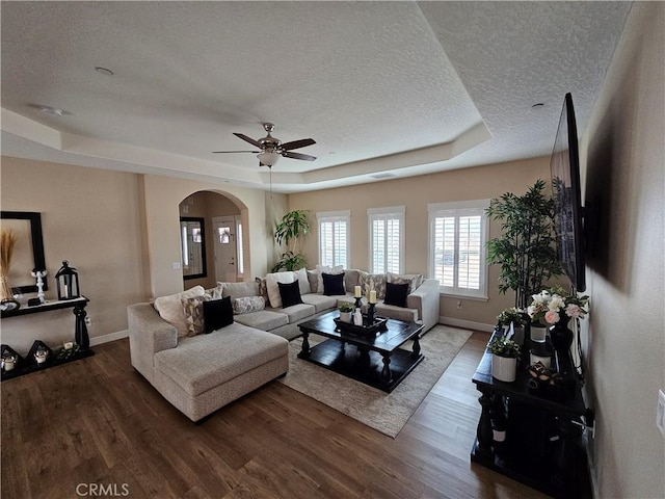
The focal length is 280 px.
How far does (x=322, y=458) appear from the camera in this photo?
82.6 inches

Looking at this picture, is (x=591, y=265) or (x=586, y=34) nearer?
(x=586, y=34)

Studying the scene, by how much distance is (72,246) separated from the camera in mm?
4145

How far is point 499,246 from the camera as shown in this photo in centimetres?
384

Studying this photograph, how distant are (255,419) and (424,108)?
3.45 metres

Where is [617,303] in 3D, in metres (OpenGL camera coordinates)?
(1.47, -0.28, -1.44)

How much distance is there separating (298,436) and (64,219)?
4.47m

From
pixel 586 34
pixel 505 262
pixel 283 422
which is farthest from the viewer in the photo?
pixel 505 262

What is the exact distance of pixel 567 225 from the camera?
5.36 feet

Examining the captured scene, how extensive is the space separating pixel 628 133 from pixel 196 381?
325cm

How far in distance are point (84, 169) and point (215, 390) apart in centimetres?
403

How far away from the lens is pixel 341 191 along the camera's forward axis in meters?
6.39

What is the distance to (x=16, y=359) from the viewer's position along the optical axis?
3.45 metres

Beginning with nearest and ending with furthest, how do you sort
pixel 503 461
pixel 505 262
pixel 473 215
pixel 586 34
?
pixel 586 34
pixel 503 461
pixel 505 262
pixel 473 215

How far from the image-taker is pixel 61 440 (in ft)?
7.57

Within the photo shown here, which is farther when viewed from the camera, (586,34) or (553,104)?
(553,104)

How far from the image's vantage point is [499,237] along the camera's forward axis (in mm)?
4422

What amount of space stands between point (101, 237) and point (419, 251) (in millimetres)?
5368

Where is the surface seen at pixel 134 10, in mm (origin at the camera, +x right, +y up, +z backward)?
(-1104, 1330, -1559)

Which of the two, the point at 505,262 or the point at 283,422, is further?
the point at 505,262

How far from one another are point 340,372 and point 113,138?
13.8ft

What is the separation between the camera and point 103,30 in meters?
1.72

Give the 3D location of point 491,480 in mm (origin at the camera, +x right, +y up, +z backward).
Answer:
(1084, -1572, -1900)
